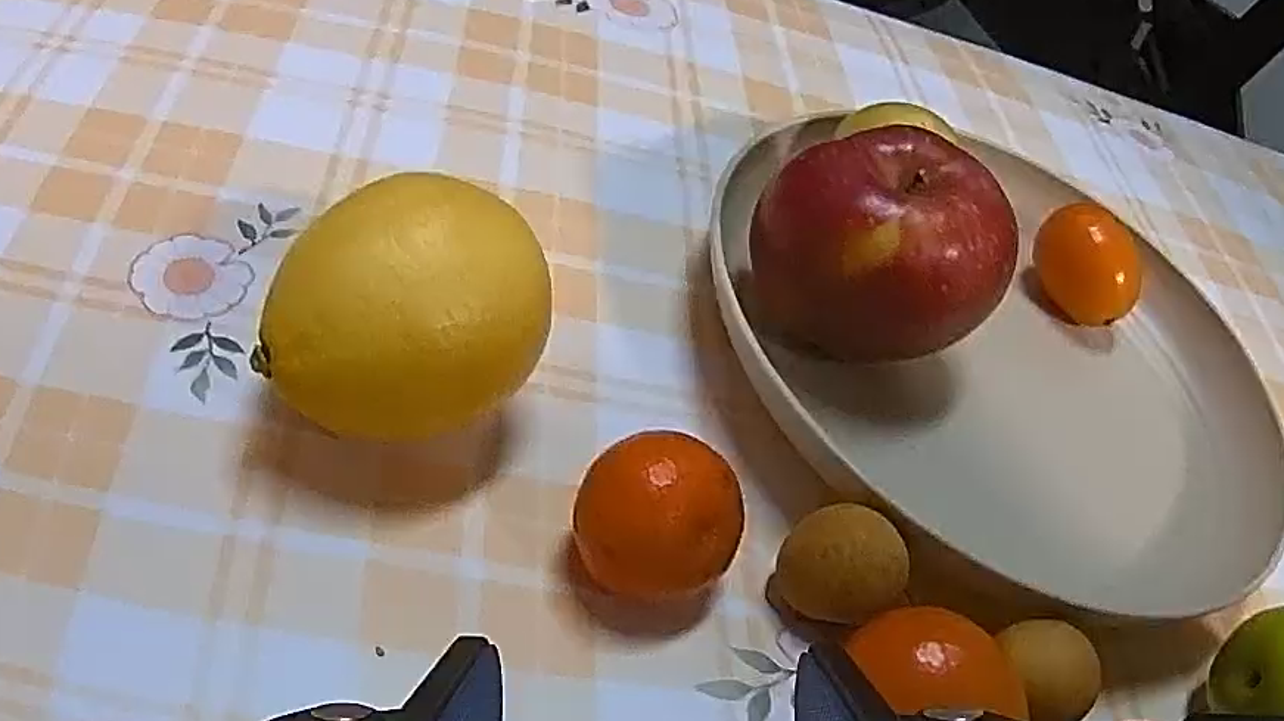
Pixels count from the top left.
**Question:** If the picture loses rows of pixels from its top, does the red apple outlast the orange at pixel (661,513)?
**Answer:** No

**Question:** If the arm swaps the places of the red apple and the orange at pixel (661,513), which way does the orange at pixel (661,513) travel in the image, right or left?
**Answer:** Right

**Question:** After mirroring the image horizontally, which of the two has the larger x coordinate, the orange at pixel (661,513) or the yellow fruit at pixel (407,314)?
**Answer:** The yellow fruit

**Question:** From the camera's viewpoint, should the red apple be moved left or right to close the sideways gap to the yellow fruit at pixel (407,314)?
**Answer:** Left

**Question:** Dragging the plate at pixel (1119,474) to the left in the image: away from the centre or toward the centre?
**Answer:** Toward the centre

